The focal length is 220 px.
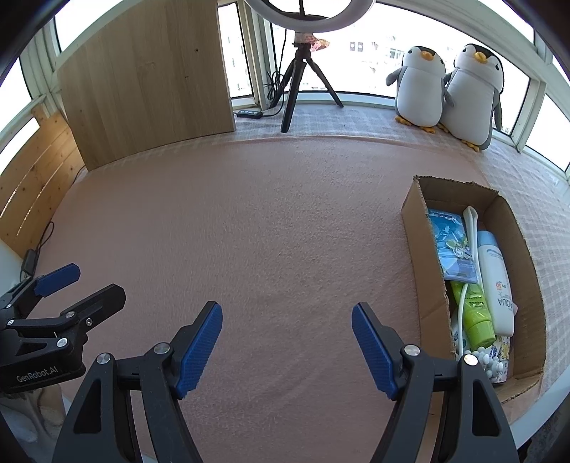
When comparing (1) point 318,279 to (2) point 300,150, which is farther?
(2) point 300,150

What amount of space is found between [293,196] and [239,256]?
111 millimetres

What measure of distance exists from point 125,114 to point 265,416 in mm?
652

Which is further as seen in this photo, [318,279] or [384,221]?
[384,221]

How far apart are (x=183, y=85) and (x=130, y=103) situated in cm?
16.0

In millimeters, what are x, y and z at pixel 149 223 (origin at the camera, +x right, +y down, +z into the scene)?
(-220, -39, 304)

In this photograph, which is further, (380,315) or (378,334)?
(380,315)

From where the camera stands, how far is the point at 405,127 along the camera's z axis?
0.399 m

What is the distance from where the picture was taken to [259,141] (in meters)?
0.385

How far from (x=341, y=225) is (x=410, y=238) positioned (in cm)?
8.8

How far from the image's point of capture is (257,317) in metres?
0.216

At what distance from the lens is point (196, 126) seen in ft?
1.342

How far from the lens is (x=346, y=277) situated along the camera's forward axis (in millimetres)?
230

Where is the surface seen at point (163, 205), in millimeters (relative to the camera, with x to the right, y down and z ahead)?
(-203, -69, 320)

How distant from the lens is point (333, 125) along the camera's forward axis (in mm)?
403

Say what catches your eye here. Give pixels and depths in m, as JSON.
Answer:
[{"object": "power strip", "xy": [249, 114], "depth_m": 0.444}, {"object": "tripod", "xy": [300, 67], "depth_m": 0.320}, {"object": "cardboard box", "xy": [413, 221], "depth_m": 0.222}, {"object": "wooden board", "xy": [150, 82], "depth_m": 0.312}, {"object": "blue packet", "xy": [450, 246], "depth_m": 0.192}, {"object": "white long-handled utensil", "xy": [471, 228], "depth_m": 0.209}]

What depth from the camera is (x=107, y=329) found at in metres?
0.213

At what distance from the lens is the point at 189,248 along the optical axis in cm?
27.0
